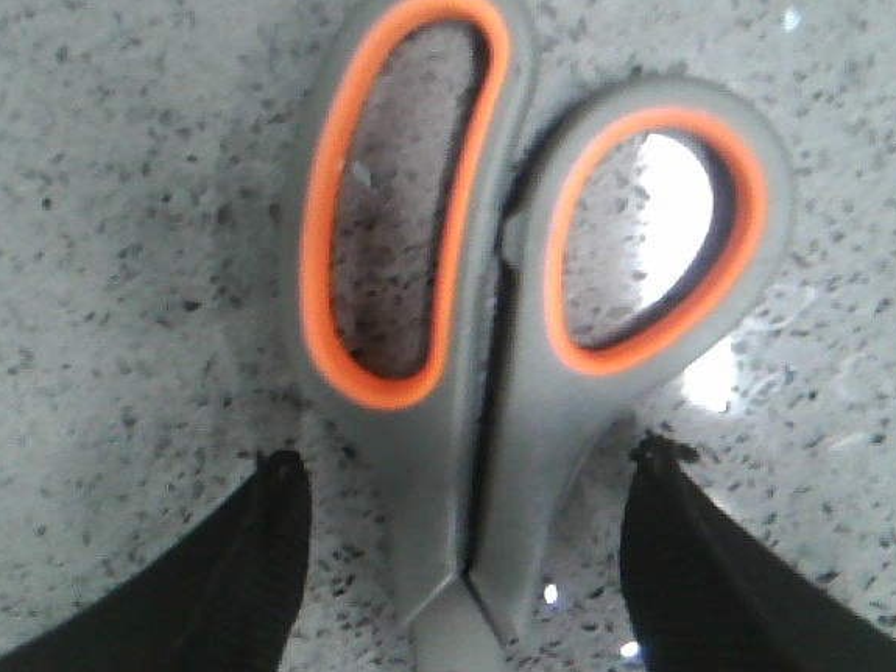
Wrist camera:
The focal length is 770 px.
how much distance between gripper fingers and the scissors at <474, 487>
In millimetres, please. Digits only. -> 13
